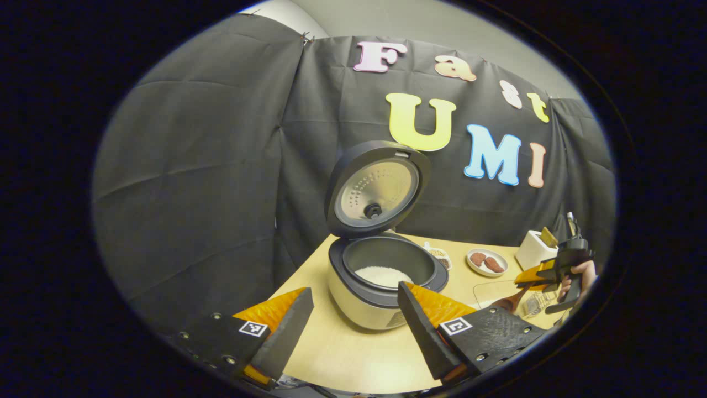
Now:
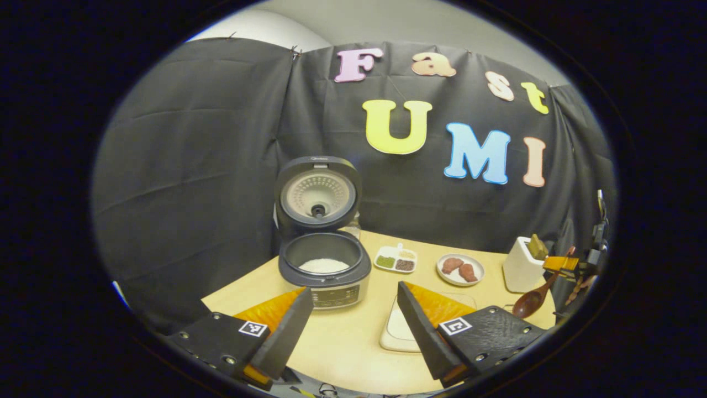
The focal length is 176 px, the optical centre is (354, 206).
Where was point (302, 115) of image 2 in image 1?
[315, 101]
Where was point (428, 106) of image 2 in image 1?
[453, 106]
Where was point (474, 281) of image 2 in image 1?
[501, 271]
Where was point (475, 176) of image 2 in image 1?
[491, 176]
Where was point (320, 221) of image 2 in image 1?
[369, 223]
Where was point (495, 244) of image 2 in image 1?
[504, 239]
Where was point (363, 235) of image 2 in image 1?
hidden
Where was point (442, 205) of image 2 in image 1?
[462, 203]
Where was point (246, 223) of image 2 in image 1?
[244, 225]
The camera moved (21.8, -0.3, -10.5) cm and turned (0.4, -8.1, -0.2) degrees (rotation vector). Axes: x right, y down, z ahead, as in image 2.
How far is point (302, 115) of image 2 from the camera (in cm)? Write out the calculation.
In image 1: (315, 101)
Lens distortion: too large to triangulate
Depth by eye ≈ 91.4 cm
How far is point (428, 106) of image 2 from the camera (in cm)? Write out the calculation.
In image 1: (453, 106)
Lens distortion: too large to triangulate
Depth by eye ≈ 69.3 cm
